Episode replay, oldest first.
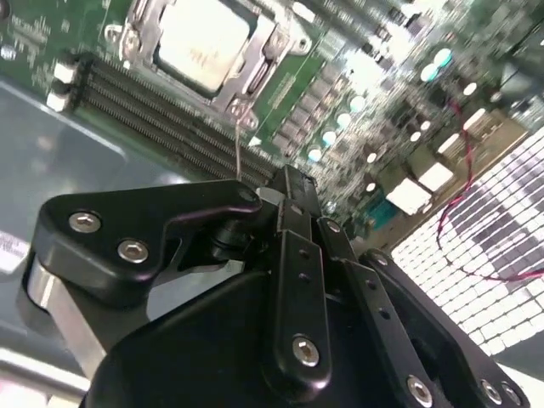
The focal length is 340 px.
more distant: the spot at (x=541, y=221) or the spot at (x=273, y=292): the spot at (x=541, y=221)
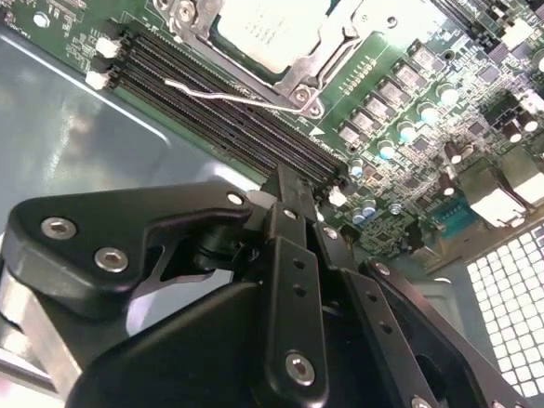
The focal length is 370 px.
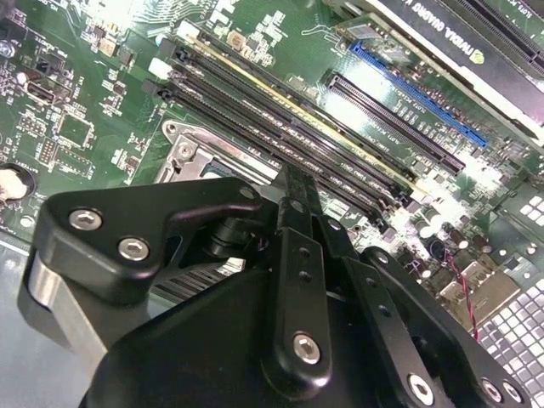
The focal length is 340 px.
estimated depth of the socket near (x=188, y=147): 18 centimeters
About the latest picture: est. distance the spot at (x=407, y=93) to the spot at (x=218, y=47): 10 centimeters
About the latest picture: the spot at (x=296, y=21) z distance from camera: 16 centimeters
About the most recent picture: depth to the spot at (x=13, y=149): 19 centimeters
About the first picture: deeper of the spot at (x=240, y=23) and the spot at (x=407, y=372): the spot at (x=240, y=23)
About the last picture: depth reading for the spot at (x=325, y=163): 19 centimeters
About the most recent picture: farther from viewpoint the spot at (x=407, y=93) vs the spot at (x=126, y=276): the spot at (x=407, y=93)
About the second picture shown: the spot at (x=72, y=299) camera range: 7 centimeters
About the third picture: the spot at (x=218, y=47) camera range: 17 centimeters
